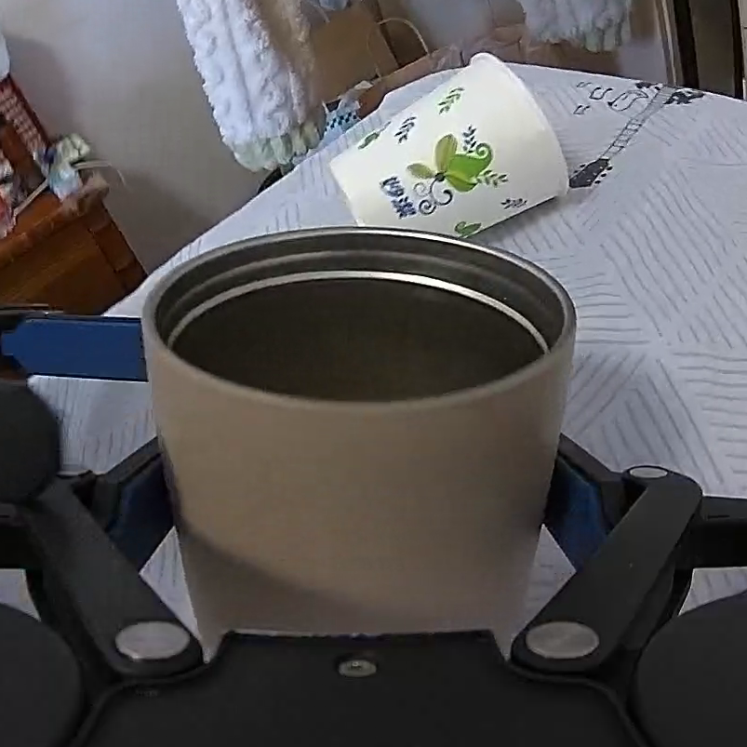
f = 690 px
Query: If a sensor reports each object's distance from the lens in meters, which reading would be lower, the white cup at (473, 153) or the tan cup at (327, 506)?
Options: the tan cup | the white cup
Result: the tan cup
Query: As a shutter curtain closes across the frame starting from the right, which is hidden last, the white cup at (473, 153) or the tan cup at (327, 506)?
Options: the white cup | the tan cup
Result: the tan cup
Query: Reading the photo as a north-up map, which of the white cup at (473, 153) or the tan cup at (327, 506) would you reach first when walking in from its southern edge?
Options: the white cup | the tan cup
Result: the tan cup
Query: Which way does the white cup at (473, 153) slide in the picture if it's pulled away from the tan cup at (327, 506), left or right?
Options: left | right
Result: right
